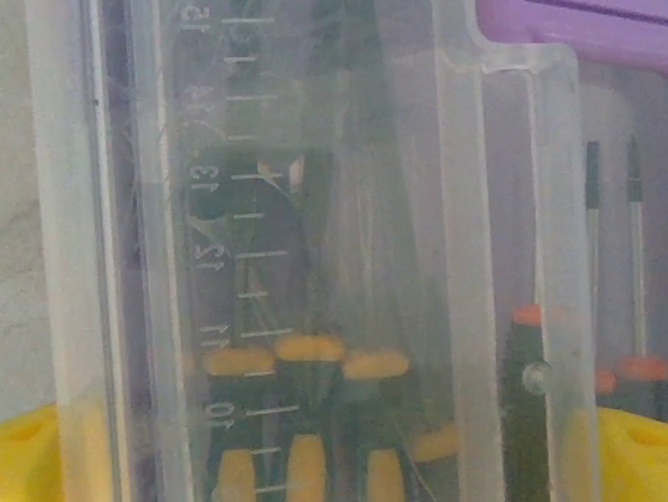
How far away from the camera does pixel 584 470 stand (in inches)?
3.51

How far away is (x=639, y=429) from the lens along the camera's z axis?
0.082 m

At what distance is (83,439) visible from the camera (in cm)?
7.9

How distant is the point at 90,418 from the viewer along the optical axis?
0.264ft

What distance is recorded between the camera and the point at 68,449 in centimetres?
8.1

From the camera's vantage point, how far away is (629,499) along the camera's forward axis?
3.02 inches

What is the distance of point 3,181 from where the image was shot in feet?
0.573

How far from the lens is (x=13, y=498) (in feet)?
0.226

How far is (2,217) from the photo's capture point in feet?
0.574
